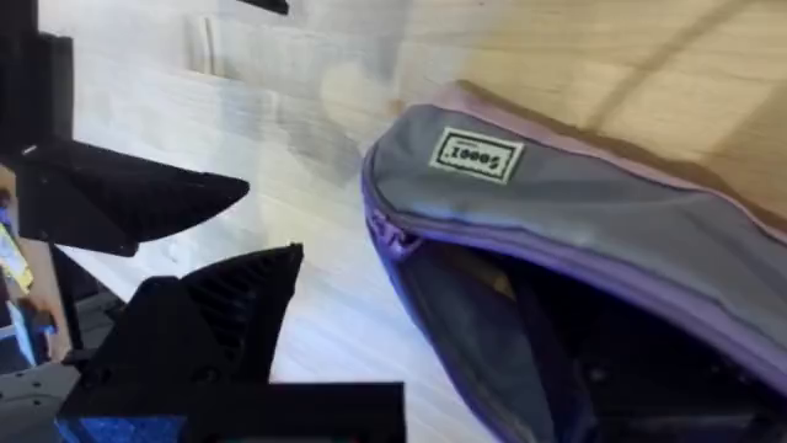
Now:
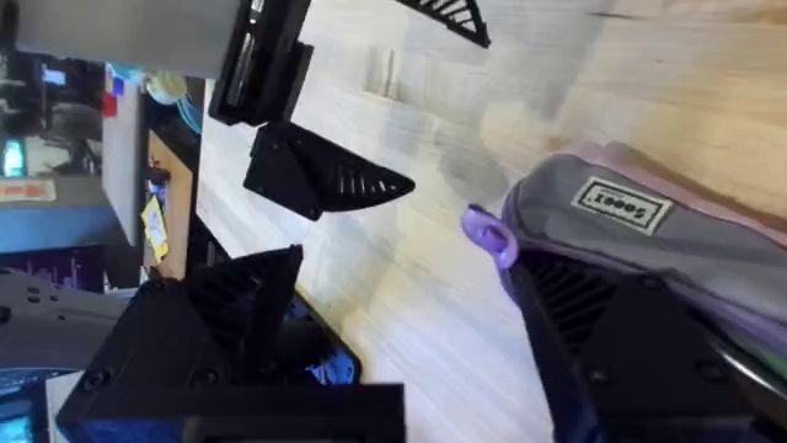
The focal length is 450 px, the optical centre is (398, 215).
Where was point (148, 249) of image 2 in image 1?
[8, 280]
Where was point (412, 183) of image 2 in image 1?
[247, 185]
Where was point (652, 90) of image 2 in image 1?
[480, 37]
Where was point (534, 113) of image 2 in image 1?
[371, 76]
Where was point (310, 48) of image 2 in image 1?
[62, 41]
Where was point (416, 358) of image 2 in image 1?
[314, 351]
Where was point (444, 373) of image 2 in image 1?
[344, 360]
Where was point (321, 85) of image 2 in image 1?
[140, 69]
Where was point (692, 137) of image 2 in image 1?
[527, 84]
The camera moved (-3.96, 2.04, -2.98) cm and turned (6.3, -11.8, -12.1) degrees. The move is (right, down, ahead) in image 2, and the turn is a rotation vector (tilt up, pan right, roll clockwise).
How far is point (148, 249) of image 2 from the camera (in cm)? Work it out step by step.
Match in image 1: (8, 280)
Lens distortion: small
With the camera's turn undone = (8, 280) rotated by (-6.3, 11.8, 12.1) degrees = (135, 254)
Disparity in x = 135 - 148 = -13 px
Pixels from centre = 135 - 398 = -263 px
Depth = (focal length * move right - pixels from centre * move ahead) / disparity = (450 * (-3.96) - (-263) * (-2.98)) / (-13) = (-1782 - 783.74) / (-13) = -2565.74 / (-13) = 197.4 cm
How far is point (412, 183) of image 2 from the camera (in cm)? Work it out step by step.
Match in image 1: (247, 185)
Lens distortion: small
With the camera's turn undone = (247, 185) rotated by (-6.3, 11.8, 12.1) degrees = (349, 215)
Disparity in x = 349 - 412 = -63 px
Pixels from centre = 349 - 398 = -49 px
Depth = (focal length * move right - pixels from centre * move ahead) / disparity = (450 * (-3.96) - (-49) * (-2.98)) / (-63) = (-1782 - 146.02) / (-63) = -1928.02 / (-63) = 30.6 cm
